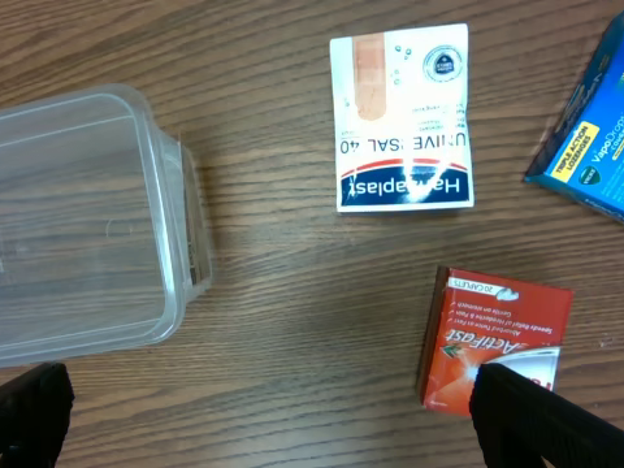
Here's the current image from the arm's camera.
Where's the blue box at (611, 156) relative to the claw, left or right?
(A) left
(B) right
B
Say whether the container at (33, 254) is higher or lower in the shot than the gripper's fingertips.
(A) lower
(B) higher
B
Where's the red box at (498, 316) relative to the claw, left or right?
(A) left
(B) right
B
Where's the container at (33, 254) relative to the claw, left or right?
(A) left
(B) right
A
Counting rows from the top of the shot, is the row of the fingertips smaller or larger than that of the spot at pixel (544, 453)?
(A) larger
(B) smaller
B
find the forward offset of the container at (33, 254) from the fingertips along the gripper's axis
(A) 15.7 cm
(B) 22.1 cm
B
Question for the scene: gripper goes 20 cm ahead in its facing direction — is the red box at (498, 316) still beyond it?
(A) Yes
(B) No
B
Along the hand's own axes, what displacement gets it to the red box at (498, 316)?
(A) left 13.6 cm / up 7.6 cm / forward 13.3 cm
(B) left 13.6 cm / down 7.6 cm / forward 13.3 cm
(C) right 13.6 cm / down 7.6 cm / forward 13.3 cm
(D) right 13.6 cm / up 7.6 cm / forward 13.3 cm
C
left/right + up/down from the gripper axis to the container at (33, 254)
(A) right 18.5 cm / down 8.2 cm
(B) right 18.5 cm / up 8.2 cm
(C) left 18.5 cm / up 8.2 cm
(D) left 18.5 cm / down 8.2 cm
D
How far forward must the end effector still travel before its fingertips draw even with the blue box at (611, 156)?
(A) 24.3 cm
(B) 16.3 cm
B
